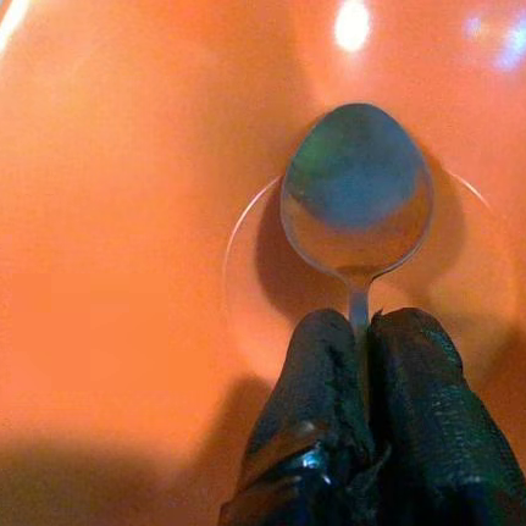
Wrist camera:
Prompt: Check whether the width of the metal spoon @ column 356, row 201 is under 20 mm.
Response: no

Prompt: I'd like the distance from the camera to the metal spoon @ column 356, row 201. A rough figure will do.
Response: I'd estimate 13 cm.

